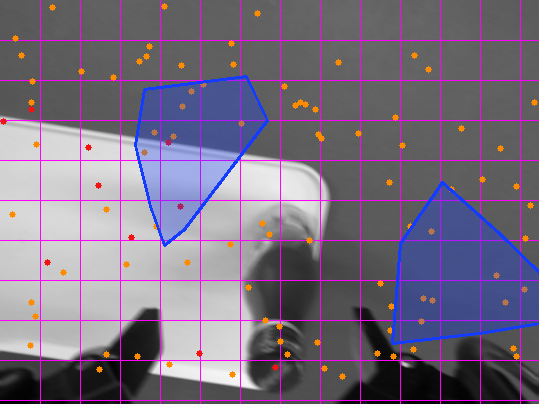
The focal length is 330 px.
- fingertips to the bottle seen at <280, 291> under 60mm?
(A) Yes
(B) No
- (A)
